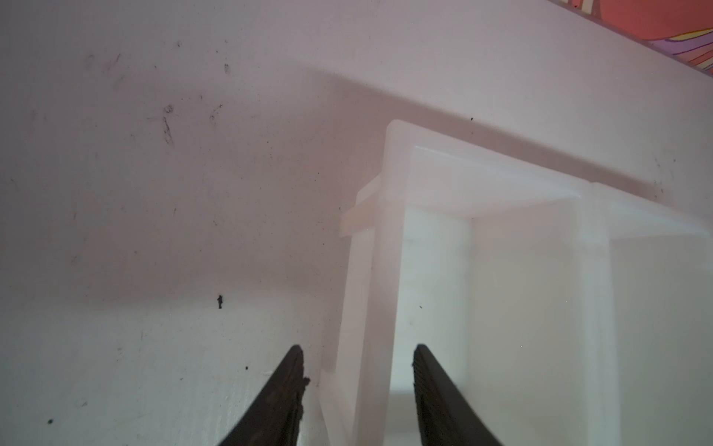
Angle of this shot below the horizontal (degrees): 71
